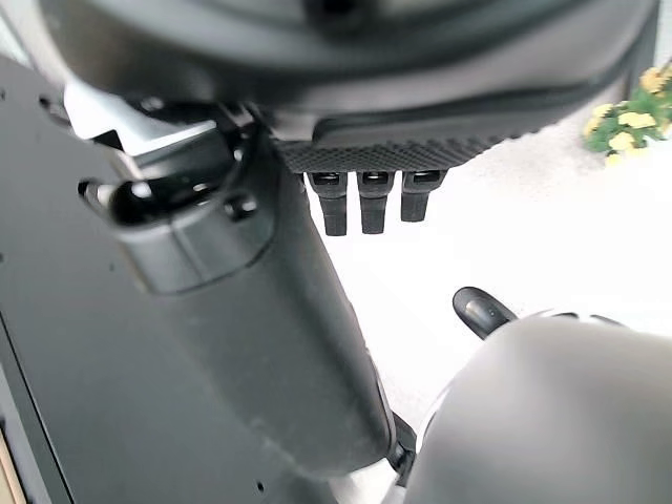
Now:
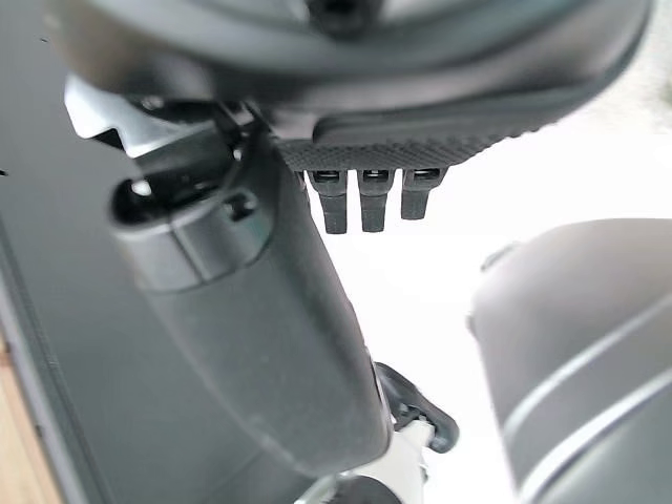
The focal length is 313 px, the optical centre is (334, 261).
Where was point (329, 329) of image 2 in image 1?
on the gripper
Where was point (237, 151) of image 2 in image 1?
on the gripper
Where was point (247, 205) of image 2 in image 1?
on the gripper
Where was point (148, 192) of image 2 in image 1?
on the gripper
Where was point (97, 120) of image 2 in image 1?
on the gripper
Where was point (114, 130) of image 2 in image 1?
on the gripper
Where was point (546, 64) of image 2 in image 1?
on the gripper
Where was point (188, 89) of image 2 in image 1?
on the gripper
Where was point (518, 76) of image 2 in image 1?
on the gripper
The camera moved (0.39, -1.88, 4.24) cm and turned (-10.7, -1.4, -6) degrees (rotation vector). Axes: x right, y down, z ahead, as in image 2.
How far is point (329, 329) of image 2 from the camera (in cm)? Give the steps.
In image 1: it moves with the camera, so can't triangulate
Estimated depth ~ 7.0 cm
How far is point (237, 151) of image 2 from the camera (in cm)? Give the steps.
In image 1: it moves with the camera, so can't triangulate
Estimated depth ~ 5.7 cm
